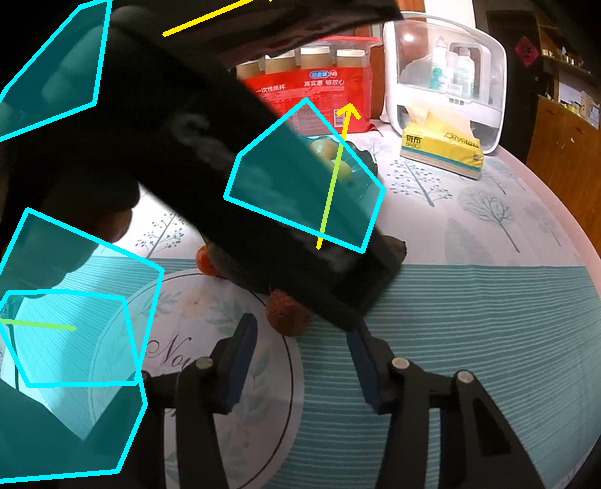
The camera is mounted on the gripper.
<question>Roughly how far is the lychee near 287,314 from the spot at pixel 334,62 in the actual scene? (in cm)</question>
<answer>43.3</answer>
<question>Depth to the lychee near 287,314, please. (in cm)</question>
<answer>13.1</answer>
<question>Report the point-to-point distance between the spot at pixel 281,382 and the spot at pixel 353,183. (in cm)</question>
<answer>21.2</answer>
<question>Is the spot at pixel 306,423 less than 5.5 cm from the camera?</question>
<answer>no</answer>
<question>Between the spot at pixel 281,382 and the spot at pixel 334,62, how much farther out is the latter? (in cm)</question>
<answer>17.7</answer>
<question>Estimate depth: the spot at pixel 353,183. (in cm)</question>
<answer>24.4</answer>
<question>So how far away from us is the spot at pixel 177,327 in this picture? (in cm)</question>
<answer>15.9</answer>
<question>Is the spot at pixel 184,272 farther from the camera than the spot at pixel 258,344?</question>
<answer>yes</answer>
